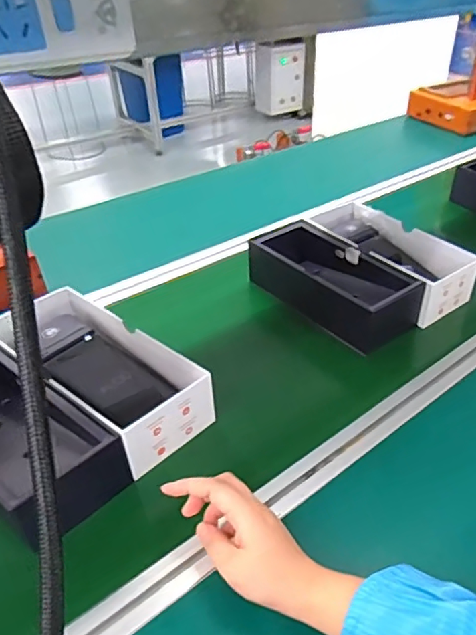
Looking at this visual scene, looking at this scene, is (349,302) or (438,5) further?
(438,5)

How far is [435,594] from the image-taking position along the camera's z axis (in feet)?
1.178

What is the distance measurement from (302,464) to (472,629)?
263 mm

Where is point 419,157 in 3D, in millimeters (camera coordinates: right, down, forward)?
(522, -446, 1536)

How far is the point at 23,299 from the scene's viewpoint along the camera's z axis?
0.440 feet

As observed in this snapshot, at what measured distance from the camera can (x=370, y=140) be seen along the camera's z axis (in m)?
1.615

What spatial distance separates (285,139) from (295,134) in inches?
1.91

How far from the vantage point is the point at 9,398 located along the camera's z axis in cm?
62.6

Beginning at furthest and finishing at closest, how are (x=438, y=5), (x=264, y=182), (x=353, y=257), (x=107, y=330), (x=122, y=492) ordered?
1. (x=264, y=182)
2. (x=438, y=5)
3. (x=353, y=257)
4. (x=107, y=330)
5. (x=122, y=492)

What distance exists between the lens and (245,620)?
0.400 metres

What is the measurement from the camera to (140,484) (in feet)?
1.839

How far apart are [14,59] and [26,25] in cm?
2.0

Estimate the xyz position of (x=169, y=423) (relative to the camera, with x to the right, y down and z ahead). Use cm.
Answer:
(-7.0, 11.3, 55.2)

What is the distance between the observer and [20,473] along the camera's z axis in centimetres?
50.3

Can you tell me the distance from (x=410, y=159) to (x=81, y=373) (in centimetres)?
126.8

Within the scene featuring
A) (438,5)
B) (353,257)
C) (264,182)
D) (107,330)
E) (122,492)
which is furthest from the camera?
(264,182)

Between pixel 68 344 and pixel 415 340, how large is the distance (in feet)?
1.576

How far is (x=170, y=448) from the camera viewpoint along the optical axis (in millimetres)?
566

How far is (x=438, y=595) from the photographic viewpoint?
358 millimetres

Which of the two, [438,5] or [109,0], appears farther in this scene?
[438,5]

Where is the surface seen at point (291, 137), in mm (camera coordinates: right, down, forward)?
(262, -813, 2594)

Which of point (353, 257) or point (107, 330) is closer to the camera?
point (107, 330)

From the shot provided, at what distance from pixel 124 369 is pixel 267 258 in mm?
276
